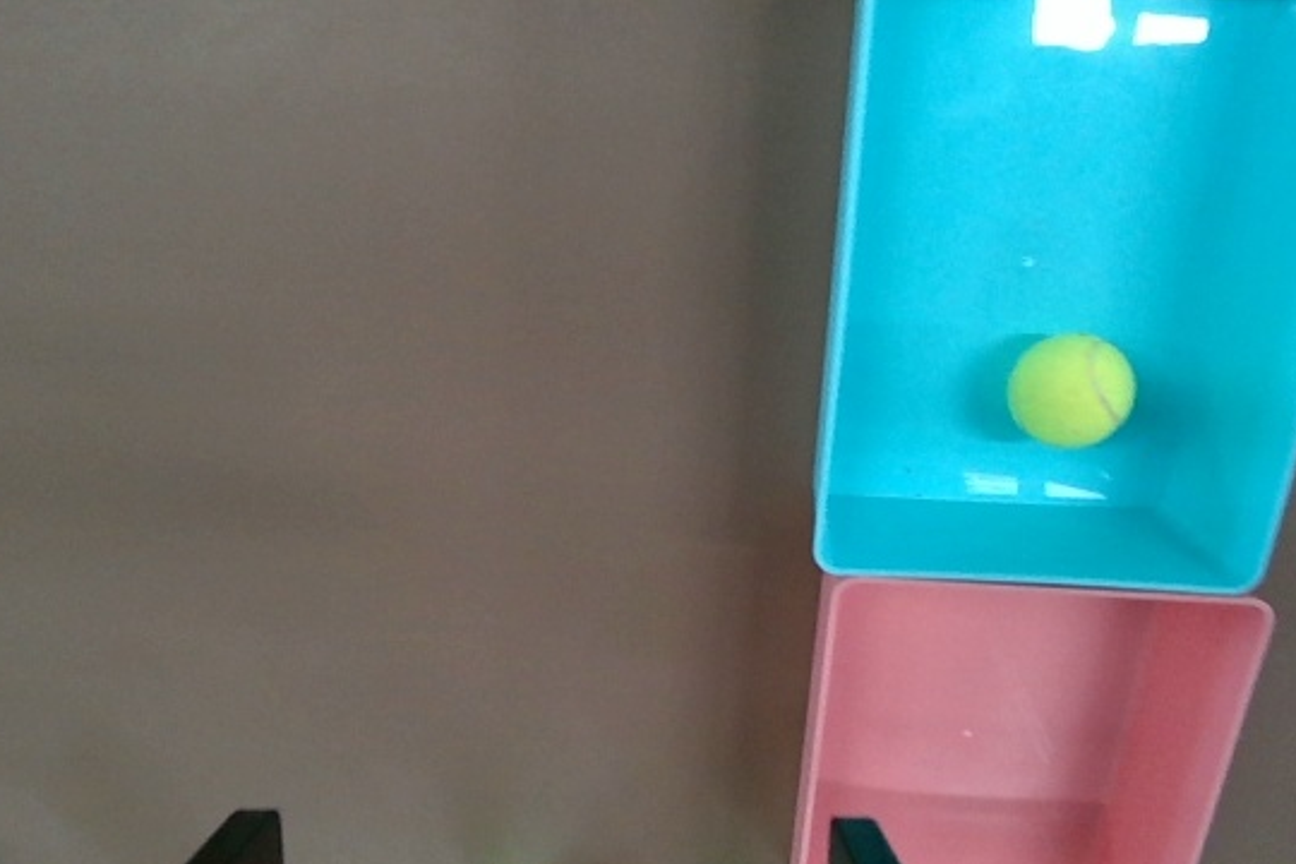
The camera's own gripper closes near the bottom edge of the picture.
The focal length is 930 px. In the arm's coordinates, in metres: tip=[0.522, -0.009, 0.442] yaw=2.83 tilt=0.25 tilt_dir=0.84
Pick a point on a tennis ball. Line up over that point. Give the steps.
Tennis ball: pixel (1069, 382)
Spot straight below the gripper: (672, 358)
Gap right in the image ≈ 0.221 m
Gap up in the image ≈ -0.001 m
Image right, in the arm's axes = (cos(yaw), sin(yaw)) = (cos(2.83), sin(2.83)) = (-0.952, 0.307)
Image up, in the arm's axes = (-sin(yaw), cos(yaw)) = (-0.307, -0.952)
Move = gap right · image right + gap up · image up = 0.221 · (-0.952, 0.307) + (-0.001) · (-0.307, -0.952) = (-0.210, 0.069) m
Target = tip + move = (0.522, -0.009) + (-0.210, 0.069) = (0.312, 0.060) m
Length of the move = √((-0.210)² + 0.069²) = 0.221 m
Lined up before moving (within 0.02 m)? 0.221 ≥ 0.02, so no
